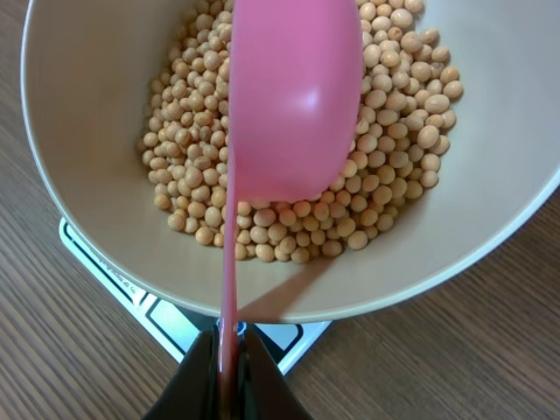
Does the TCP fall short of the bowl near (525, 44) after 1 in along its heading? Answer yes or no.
Yes
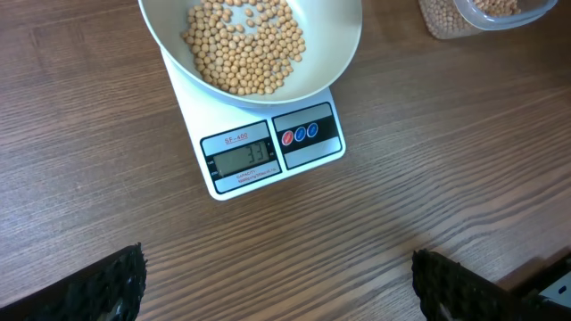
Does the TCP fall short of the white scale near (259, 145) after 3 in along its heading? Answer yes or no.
Yes
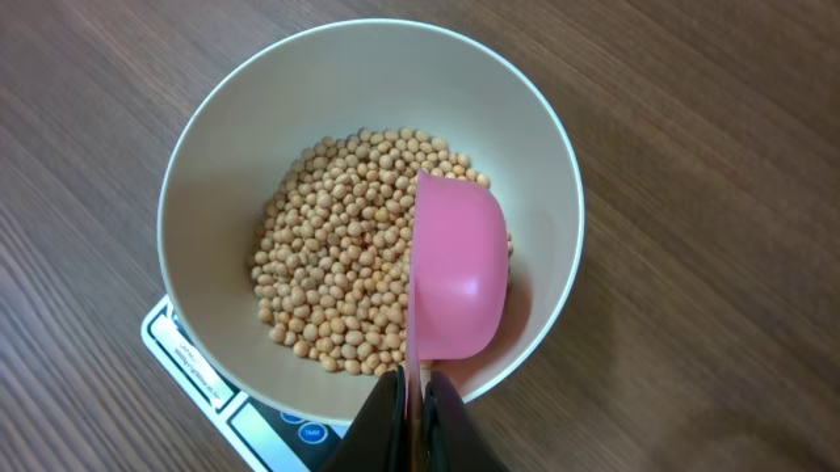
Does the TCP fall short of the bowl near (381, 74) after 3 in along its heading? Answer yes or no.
Yes
